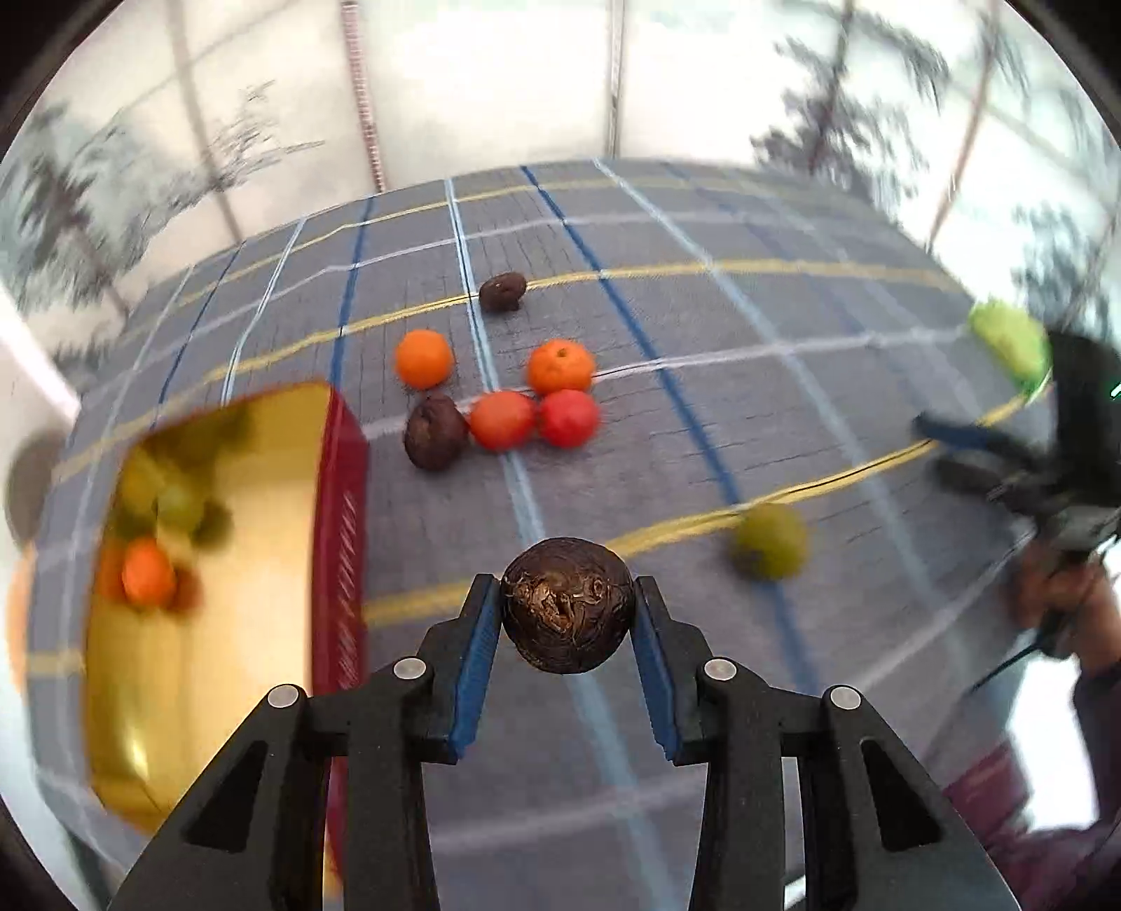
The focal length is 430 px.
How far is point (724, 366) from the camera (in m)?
0.265
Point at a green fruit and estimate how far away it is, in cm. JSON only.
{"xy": [772, 536], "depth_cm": 17.0}
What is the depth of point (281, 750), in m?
0.047
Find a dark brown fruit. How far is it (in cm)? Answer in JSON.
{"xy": [499, 296], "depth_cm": 27.2}
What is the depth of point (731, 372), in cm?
26.2
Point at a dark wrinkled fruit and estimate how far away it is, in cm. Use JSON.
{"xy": [566, 593], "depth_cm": 10.2}
